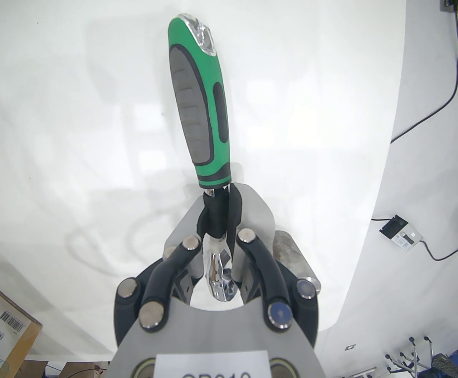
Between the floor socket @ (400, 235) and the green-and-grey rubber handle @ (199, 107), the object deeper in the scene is the floor socket.
